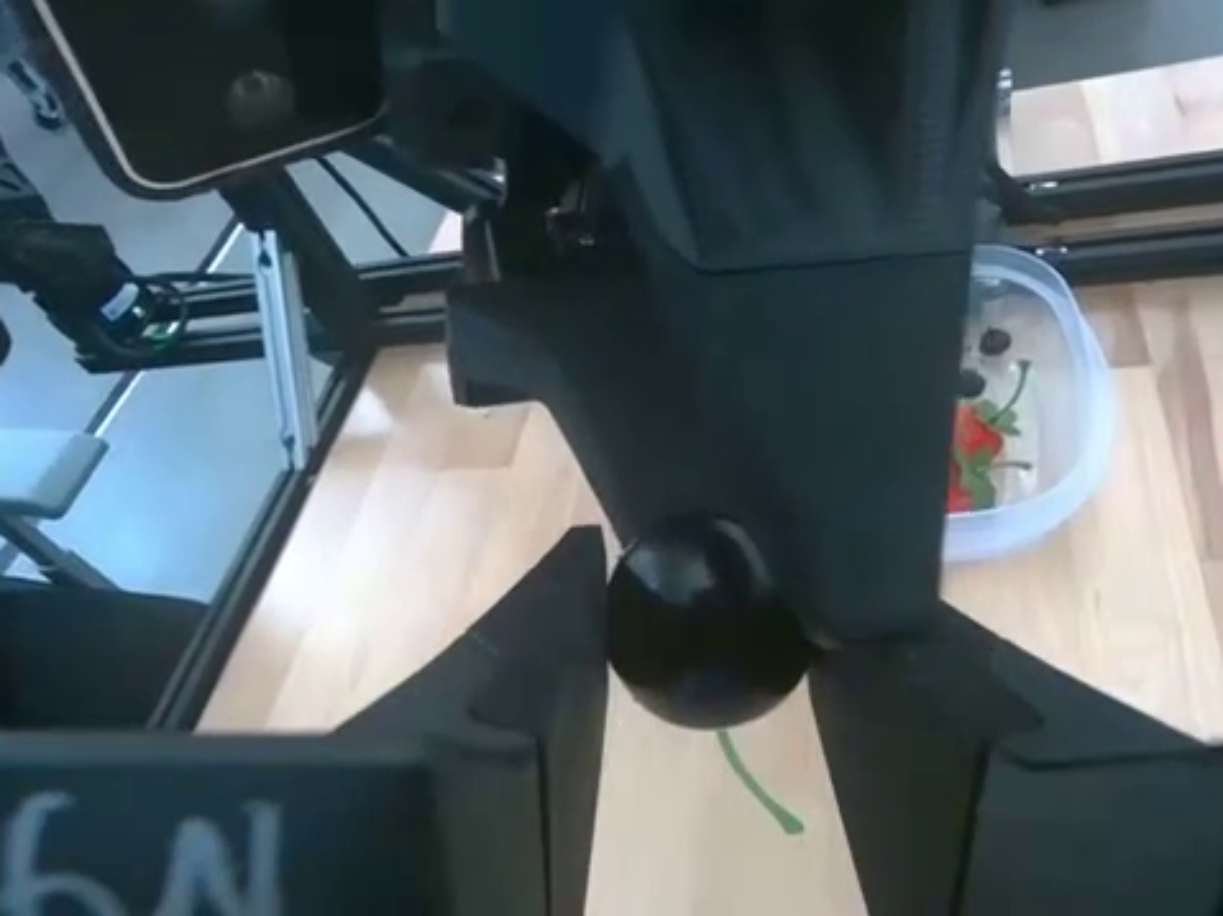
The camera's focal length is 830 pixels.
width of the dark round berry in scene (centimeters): 1.9
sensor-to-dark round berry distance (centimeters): 8.7
